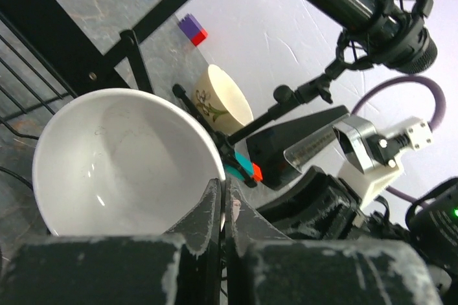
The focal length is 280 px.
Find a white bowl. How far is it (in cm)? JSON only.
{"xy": [126, 164], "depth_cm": 18.7}
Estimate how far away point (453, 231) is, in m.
0.212
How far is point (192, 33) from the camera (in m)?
0.608
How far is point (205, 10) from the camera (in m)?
0.635
